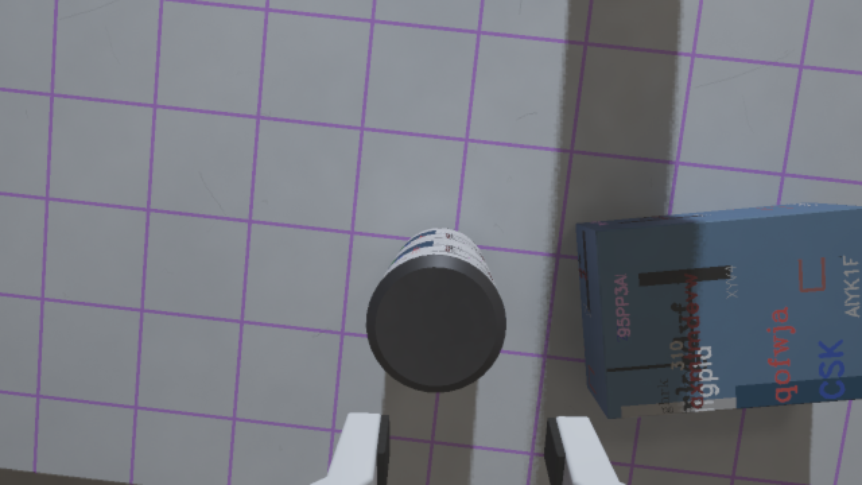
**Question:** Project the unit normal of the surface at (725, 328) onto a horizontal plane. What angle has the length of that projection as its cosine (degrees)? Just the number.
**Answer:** 90

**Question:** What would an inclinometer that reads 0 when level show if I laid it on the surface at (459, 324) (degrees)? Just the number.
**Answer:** 0

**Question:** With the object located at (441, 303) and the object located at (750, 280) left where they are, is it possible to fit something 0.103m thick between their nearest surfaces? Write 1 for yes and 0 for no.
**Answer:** 0

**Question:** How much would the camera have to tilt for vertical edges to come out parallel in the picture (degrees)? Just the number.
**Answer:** 84

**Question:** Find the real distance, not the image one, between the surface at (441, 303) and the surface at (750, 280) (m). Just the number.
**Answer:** 0.172

